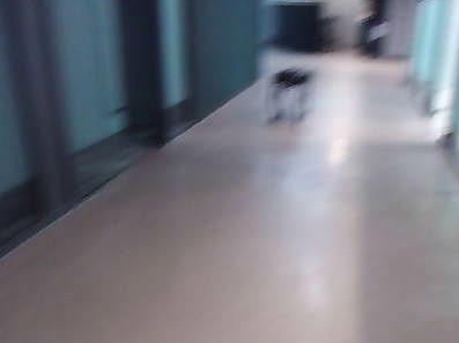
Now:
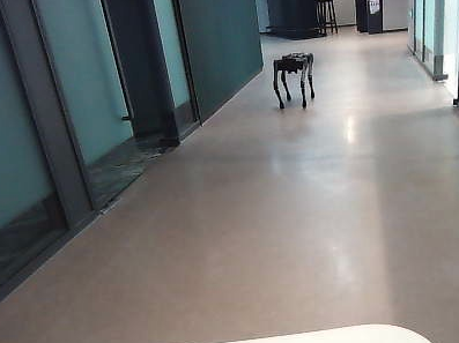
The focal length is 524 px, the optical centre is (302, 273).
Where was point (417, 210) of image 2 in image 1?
[394, 241]
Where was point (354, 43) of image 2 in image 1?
[355, 65]
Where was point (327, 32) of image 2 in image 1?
[330, 50]
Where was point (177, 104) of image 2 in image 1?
[170, 104]
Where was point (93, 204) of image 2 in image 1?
[71, 195]
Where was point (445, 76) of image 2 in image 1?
[438, 111]
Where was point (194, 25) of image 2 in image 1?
[197, 29]
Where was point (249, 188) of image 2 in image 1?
[232, 197]
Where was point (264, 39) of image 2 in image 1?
[263, 51]
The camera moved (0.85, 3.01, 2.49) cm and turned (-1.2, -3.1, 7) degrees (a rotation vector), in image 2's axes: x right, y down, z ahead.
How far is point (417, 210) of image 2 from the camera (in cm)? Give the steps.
In image 1: (394, 241)
Lens distortion: small
Without the rotation = (394, 241) rotated by (1.2, 3.1, -7) degrees = (418, 217)
Parallax in y = 217 − 210 = 7 px, too small to triangulate
Estimated depth ≈ 259.0 cm
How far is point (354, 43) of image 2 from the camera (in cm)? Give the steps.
In image 1: (355, 65)
Lens distortion: small
Without the rotation = (355, 65) rotated by (1.2, 3.1, -7) degrees = (357, 44)
Parallax in x = 357 − 354 = 3 px, too small to triangulate
Estimated depth ≈ 728.4 cm
